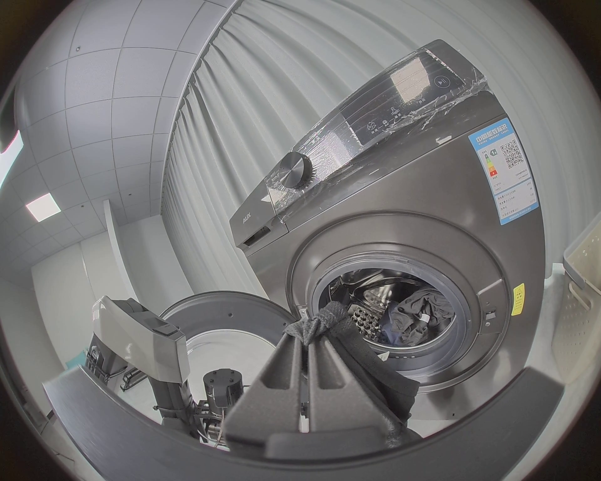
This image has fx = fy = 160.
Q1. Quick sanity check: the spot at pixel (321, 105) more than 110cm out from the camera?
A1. Nope.

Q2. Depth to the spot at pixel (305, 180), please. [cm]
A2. 24.3

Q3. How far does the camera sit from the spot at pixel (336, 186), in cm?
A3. 22.6

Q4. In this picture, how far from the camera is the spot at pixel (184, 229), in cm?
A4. 229.9

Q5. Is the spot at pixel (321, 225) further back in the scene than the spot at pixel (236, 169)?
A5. Nope.

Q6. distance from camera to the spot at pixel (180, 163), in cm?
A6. 175.4

